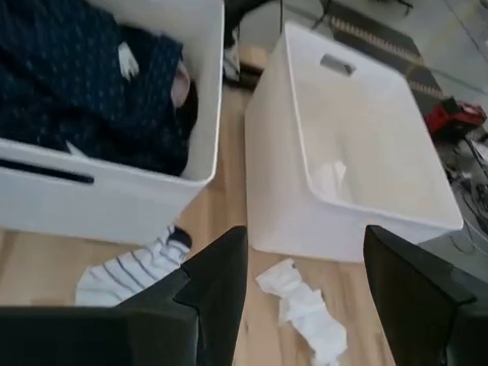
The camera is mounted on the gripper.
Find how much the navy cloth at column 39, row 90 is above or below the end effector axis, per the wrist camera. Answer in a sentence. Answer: According to the wrist camera, the navy cloth sits relative to the claw's center line at 2.9 cm up.
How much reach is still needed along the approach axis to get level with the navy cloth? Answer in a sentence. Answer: The gripper's remaining advance to be level with the navy cloth is 24.2 cm.
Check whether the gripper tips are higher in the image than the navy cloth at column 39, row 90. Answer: No.
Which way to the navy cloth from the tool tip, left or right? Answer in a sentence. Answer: Relative to the gripper, the navy cloth is on the left.
